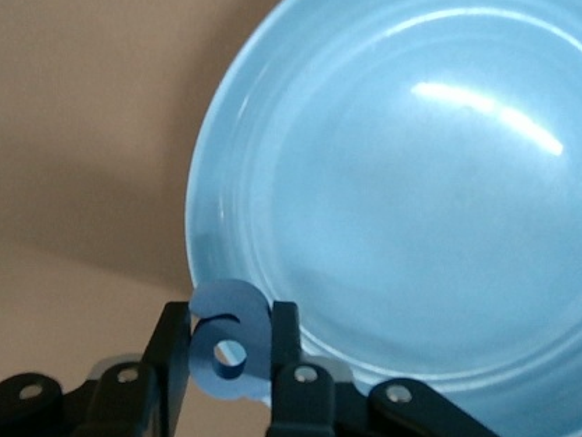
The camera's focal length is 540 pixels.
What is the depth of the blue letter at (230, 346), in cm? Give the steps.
Physical size ≈ 3.4 cm
Opposite edges: (230, 279), (230, 398)
Size in the image = 398 - 279 = 119 px
Depth = focal length × physical size / size in the image = 540 × 3.4 / 119 = 15.4 cm
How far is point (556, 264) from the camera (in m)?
0.208
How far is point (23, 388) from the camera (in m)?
0.109
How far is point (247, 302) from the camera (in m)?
0.149
